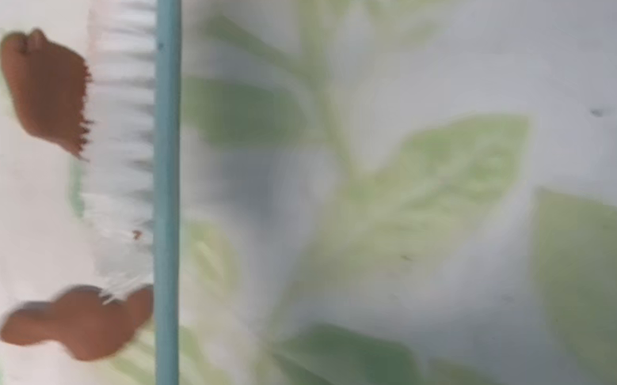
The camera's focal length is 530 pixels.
Distance, point x=52, y=5 to point x=78, y=322 in m? Reply in plain English.
Answer:
They're about 0.099 m apart.
Distance, point x=230, y=138 to point x=451, y=11 in m? Reply in plain English.
Answer:
They're about 0.061 m apart.
Distance, point x=187, y=2 to point x=0, y=235 in m? Reply in plain English.
Answer:
They're about 0.088 m apart.
